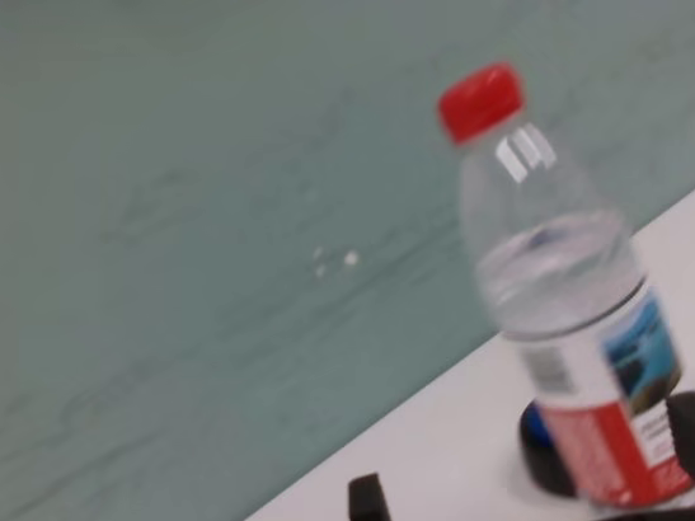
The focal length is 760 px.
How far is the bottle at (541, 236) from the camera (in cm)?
32.0
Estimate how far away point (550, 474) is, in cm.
42.5
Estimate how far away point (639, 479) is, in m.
0.33
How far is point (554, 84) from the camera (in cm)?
65.0
